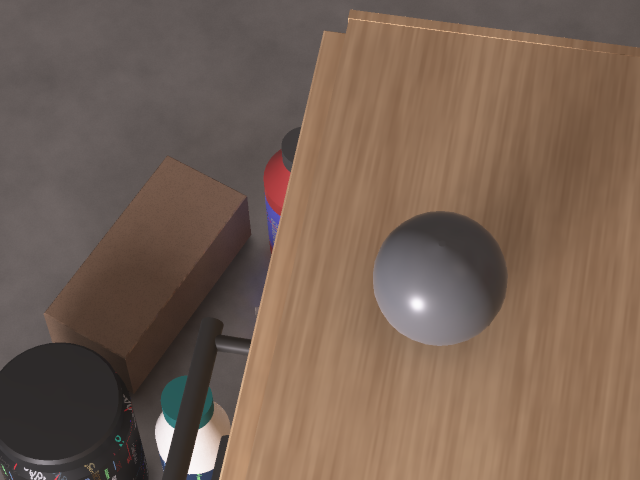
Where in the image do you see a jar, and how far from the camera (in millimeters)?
(67, 418), 1094 millimeters

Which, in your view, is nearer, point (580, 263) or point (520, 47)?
point (580, 263)

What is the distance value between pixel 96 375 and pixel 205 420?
7.5 centimetres

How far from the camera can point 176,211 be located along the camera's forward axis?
1.25m

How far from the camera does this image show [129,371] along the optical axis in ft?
3.97

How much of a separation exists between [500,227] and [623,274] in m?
0.06

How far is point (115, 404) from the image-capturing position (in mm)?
1098

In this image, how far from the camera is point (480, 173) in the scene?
85.0 cm

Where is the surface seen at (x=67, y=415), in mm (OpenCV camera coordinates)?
(-148, 103, 1095)

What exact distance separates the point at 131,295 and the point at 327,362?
0.43 metres

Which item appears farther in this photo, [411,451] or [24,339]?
[24,339]

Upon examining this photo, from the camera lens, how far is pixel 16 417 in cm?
109.5

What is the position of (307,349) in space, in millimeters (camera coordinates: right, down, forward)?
(-5, 47, 805)

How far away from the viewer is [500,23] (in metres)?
1.39

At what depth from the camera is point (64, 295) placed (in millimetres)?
1219

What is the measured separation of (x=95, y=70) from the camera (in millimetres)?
1377

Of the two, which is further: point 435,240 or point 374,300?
point 374,300

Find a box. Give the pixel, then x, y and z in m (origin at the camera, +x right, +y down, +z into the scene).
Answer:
(151, 270), at (-0.110, 0.020, 1.227)

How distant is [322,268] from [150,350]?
421 millimetres
